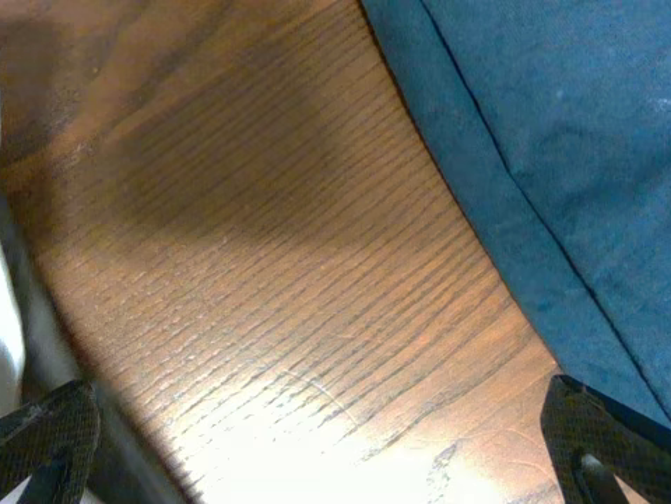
[request] What lateral offset do the fingertips have to make up to be aligned with the fabric at column 589, row 102? Roughly is fine. Tell me briefly.
[reply] 11 centimeters to the right, roughly.
[request] In gripper-forward terms, how far away is the fabric at column 589, row 102 from the tips? Roughly is fine. Tell me briefly.
[reply] About 12 centimeters along the axis.
[request] In the gripper's frame of reference, is the fabric at column 589, row 102 up or down from the jaws' axis, and how much? Roughly is fine. Tell me briefly.
[reply] 5 centimeters up in the tool frame.
